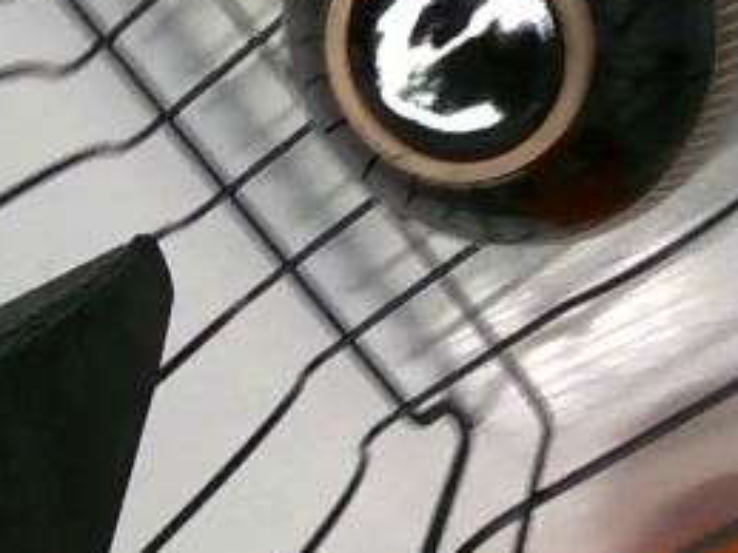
the spot at (391,437) camera depth ... 13.9 inches.
the spot at (517,457) camera depth ... 13.5 inches.
the spot at (215,115) camera depth ... 12.8 inches.
the spot at (69,215) camera depth ... 14.1 inches.
the spot at (337,138) camera depth ... 9.9 inches.
the spot at (149,326) camera depth ... 5.9 inches.
